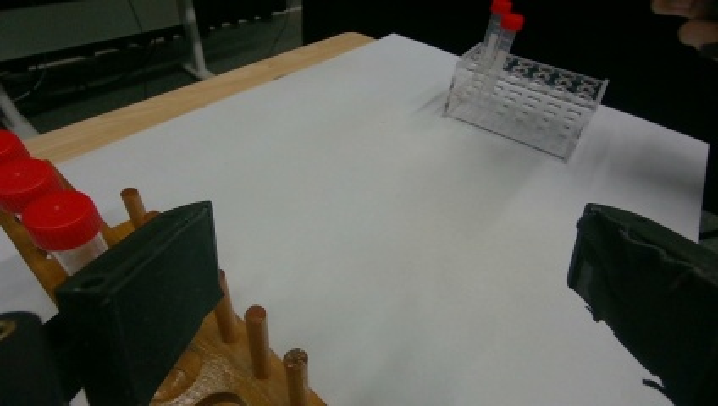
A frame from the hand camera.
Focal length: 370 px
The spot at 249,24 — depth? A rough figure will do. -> 2343 millimeters
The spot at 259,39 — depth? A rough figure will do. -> 2159 millimeters
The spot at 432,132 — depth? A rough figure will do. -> 434 millimeters
